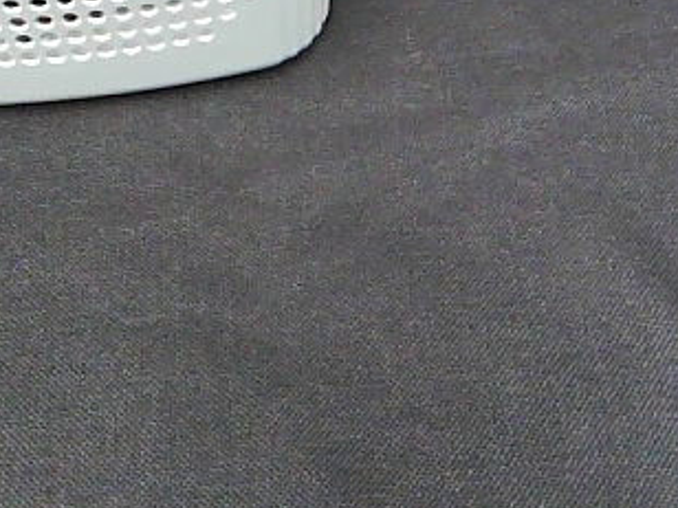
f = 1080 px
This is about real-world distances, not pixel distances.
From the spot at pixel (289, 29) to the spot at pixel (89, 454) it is 6.7 inches.
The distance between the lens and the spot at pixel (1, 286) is 15.2 inches.
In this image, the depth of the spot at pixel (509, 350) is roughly 14.4 inches.
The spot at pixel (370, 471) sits 13.7 inches from the camera.
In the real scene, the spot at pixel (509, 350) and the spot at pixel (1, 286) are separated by 7.0 inches, point to point.
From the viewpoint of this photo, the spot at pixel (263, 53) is 16.4 inches away.
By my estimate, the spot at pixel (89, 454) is 13.9 inches from the camera.
